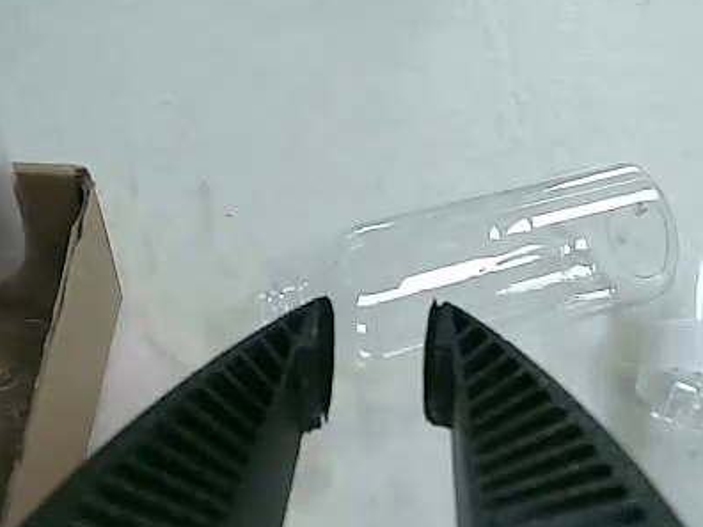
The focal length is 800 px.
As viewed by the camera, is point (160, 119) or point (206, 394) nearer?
point (206, 394)

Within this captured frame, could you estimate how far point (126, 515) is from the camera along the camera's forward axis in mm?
90

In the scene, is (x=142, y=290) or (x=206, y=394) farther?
(x=142, y=290)

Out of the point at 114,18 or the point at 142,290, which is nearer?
the point at 142,290

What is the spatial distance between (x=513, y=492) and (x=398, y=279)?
0.148 metres

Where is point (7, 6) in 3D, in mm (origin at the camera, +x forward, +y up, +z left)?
(312, 99, 132)

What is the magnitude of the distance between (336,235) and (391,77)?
0.254ft

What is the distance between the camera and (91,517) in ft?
0.295

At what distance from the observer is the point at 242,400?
11.0 cm

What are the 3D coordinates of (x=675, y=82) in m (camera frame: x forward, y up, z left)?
(0.296, 0.068, -0.122)

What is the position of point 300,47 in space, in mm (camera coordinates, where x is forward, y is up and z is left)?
(302, 82, 19)

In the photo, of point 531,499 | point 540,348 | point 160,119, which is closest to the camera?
point 531,499

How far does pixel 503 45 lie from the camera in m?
0.306

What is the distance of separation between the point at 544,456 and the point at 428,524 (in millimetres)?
107

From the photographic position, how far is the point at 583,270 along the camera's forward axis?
0.798ft

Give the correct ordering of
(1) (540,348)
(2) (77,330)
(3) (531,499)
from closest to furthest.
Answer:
(3) (531,499) → (2) (77,330) → (1) (540,348)

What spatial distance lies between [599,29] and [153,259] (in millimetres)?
197

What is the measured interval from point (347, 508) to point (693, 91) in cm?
20.2

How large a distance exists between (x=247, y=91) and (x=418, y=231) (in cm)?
8.6

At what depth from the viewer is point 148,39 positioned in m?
0.303

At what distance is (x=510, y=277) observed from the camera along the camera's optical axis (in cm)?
24.1

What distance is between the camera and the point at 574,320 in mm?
233

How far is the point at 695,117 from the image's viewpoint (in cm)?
28.4
